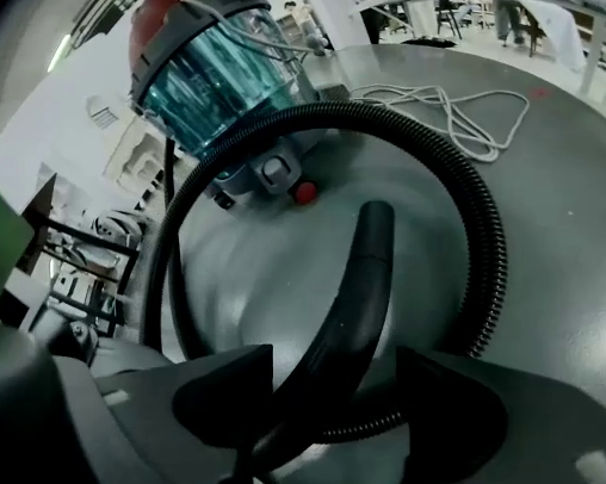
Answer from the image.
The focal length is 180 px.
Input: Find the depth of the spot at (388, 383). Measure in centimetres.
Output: ~14.2 centimeters
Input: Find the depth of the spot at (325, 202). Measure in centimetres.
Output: ~31.1 centimeters
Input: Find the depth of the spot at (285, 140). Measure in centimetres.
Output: ~28.9 centimeters
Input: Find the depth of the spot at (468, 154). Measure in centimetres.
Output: ~19.5 centimeters
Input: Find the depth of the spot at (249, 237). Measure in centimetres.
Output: ~37.9 centimeters
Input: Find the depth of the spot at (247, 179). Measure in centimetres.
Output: ~33.9 centimeters
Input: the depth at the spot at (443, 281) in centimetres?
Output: ~15.9 centimeters
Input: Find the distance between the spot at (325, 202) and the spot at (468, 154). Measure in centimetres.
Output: ~24.7 centimeters
